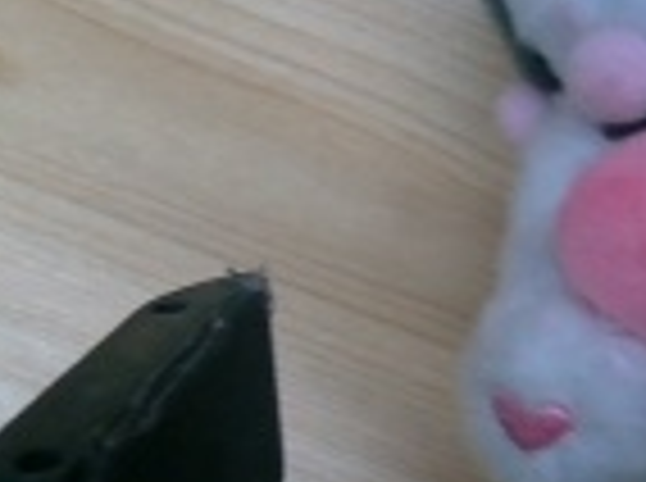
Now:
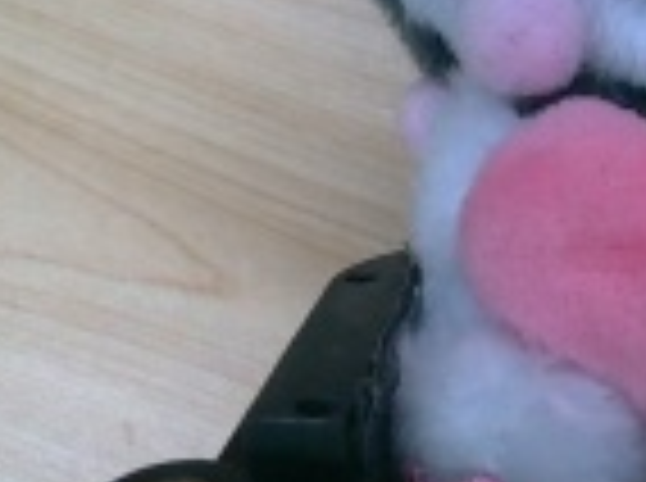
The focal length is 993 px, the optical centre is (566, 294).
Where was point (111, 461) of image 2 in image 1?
out of view
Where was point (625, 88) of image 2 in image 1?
moved
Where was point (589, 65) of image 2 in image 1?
moved
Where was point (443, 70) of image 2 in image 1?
on the gripper
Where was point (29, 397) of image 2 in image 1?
out of view
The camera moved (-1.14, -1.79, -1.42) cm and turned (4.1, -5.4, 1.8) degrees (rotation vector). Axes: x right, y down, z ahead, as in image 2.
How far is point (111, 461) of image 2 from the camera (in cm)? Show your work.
Same point in image 1: out of view, so can't triangulate
Depth ≈ 16.4 cm
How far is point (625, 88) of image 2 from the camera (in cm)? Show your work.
Same point in image 1: it moved, so can't triangulate
Depth ≈ 7.0 cm
